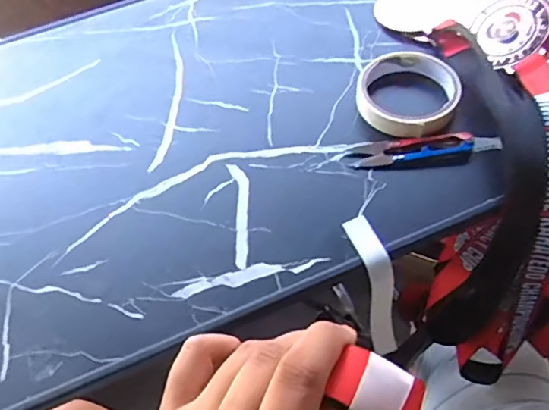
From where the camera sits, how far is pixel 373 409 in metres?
0.20

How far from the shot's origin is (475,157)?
1.484ft

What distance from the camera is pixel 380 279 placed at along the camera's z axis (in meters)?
0.41

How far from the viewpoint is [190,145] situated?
48.3 cm

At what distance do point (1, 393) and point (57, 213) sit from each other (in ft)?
0.47

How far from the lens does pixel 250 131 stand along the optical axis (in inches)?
19.11

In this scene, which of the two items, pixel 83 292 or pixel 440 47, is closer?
pixel 83 292

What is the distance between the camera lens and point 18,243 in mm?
435

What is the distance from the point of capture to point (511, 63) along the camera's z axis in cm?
48.8

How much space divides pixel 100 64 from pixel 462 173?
0.35 meters

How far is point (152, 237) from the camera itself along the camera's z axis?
0.43 m

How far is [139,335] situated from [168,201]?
0.11m

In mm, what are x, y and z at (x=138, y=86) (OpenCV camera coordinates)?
(-129, -113, 527)

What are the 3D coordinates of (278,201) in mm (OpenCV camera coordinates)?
(3, -2, 442)

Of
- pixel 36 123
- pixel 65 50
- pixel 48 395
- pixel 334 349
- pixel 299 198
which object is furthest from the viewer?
pixel 65 50

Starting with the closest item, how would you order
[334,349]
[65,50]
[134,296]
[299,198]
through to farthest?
[334,349]
[134,296]
[299,198]
[65,50]

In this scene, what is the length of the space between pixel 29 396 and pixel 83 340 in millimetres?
48

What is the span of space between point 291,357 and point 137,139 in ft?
1.10

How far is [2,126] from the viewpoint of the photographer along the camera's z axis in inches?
19.97

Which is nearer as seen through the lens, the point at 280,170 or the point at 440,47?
the point at 280,170

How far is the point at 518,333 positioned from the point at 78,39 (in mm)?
528

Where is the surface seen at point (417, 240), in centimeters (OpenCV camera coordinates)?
(10.8, 2.7, 41.3)

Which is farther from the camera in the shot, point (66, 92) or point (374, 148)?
point (66, 92)
